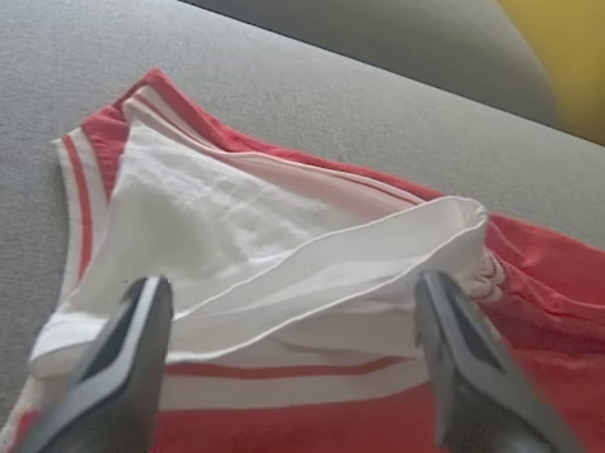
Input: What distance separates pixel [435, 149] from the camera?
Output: 36.8 centimeters
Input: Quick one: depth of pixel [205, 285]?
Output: 18.5 centimeters
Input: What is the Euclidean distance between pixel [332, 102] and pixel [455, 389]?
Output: 29.5 centimeters
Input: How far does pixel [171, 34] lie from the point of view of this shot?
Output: 35.3 centimeters
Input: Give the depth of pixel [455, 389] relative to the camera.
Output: 8.1 centimeters
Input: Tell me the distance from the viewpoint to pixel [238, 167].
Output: 23.5 centimeters
